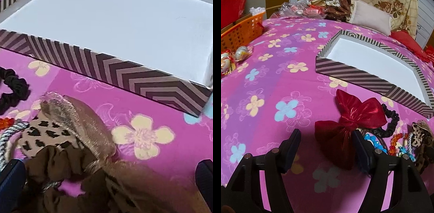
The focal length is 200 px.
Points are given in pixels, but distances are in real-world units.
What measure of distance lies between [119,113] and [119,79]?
0.03 meters

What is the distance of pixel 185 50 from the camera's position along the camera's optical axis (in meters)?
0.20

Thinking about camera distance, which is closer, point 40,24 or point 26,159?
point 26,159

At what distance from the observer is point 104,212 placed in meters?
0.12

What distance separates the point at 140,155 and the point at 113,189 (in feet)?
0.15

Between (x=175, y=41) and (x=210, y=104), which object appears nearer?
(x=210, y=104)

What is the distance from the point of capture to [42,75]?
20.1 cm

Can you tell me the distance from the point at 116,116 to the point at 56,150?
0.06 m

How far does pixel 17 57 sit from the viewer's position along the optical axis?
22.6cm

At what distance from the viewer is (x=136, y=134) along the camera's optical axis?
0.498 feet

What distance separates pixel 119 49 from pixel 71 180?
141 millimetres

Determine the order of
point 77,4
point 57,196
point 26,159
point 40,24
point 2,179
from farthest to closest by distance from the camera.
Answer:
point 77,4, point 40,24, point 26,159, point 57,196, point 2,179

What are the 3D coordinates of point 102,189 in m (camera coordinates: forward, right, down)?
(0.106, -0.002, 0.047)

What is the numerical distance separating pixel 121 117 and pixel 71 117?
1.96 inches

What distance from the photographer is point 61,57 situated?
0.18 metres

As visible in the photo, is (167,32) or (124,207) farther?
(167,32)

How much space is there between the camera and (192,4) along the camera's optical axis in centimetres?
25.8

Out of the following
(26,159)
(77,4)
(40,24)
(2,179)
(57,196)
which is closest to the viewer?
(2,179)

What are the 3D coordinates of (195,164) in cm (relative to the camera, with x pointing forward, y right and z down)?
(13.2, 6.4, 4.2)

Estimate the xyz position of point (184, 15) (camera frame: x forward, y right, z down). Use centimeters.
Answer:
(23.9, 10.5, -12.2)

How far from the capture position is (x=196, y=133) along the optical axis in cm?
14.6

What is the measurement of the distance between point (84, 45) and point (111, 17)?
0.215ft

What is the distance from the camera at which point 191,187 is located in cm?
12.3
